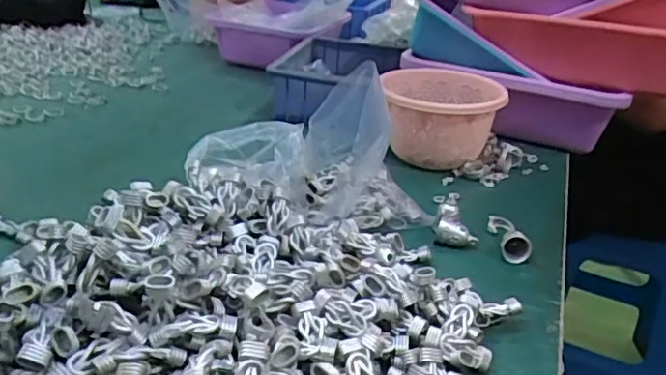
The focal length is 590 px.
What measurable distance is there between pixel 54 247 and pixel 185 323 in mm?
112

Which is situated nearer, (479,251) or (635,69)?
(479,251)

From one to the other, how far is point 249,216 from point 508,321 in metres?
0.206

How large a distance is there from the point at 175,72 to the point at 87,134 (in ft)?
1.049

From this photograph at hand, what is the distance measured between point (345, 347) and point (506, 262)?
227mm

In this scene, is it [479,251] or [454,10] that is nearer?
[479,251]

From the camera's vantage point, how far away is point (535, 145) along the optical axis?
0.745 m

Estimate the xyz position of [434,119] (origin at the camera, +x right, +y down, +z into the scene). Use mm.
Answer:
(107, -71, 619)

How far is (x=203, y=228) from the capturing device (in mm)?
443

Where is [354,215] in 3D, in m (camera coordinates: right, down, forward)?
(0.019, 0.025, 0.530)

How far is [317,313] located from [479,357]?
0.362ft

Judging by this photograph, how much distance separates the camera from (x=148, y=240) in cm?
38.6

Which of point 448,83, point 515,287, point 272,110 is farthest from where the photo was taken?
point 272,110

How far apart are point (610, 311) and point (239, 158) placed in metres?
1.251

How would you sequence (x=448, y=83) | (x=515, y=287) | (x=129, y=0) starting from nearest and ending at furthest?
(x=515, y=287)
(x=448, y=83)
(x=129, y=0)

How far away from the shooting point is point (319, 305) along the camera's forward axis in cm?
35.6

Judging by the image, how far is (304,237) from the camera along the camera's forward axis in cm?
42.8

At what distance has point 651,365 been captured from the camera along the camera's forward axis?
1167mm

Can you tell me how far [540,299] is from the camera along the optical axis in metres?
0.452

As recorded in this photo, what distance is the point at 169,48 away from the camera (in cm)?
115.7

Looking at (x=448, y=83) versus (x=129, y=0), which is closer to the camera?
(x=448, y=83)

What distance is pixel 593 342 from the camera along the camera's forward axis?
4.920 feet

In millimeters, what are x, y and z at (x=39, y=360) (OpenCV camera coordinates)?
(-147, 87, 309)
